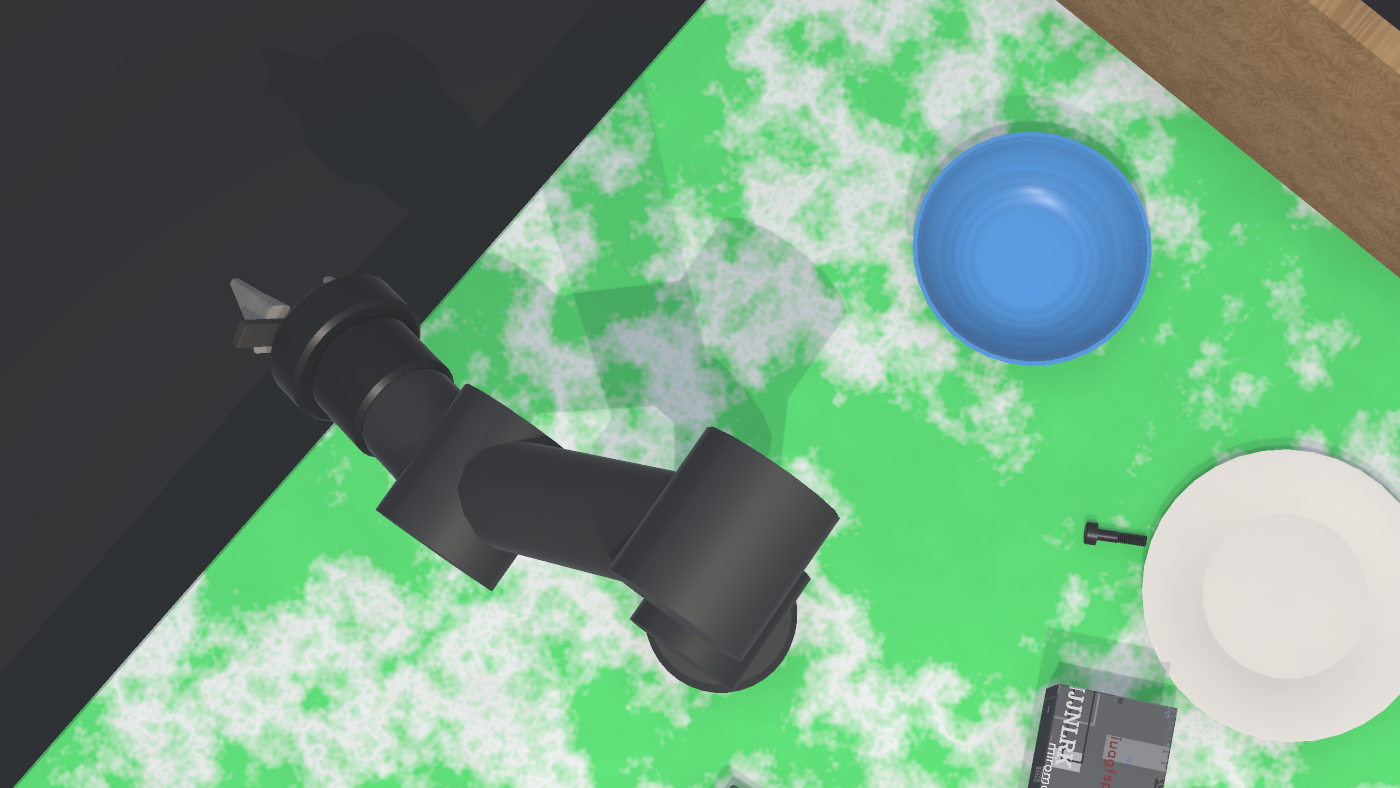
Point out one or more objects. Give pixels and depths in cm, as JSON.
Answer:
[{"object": "plate", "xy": [1279, 595], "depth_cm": 183.1}]

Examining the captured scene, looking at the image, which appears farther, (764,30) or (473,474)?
(764,30)

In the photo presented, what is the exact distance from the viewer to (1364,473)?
6.008 feet

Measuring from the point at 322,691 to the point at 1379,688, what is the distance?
700 millimetres

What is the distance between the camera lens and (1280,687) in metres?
1.819

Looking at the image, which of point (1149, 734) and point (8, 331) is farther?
point (8, 331)

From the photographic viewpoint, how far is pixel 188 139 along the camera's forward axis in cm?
265.8

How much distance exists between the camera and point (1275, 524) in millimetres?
1838

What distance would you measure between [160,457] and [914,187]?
1007 millimetres

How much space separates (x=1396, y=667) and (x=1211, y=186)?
347 millimetres

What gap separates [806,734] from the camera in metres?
1.824

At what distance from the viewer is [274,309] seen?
5.013 ft

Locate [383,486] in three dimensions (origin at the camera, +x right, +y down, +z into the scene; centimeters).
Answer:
(-21.3, 6.2, 185.1)

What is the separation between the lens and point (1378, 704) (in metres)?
1.809

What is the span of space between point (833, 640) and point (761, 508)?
1.883 feet

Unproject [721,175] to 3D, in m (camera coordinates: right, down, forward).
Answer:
(0.015, -0.150, 1.881)

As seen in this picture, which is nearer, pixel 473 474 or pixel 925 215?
pixel 473 474

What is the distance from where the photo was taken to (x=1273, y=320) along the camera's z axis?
6.110 feet
